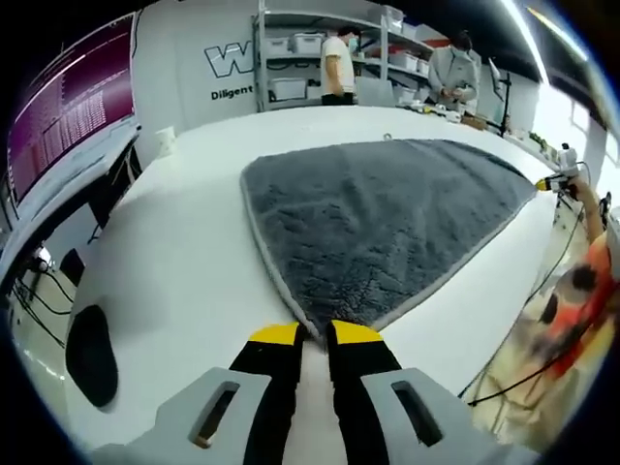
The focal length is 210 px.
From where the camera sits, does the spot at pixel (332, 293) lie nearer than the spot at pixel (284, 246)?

yes

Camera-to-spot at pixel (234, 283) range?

Its depth is about 15.5 cm.

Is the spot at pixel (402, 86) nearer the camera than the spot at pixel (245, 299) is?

no

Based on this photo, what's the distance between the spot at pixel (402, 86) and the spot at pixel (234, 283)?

About 397.1 cm apart.

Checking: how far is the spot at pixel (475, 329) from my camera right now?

Looks like 10.9 cm.

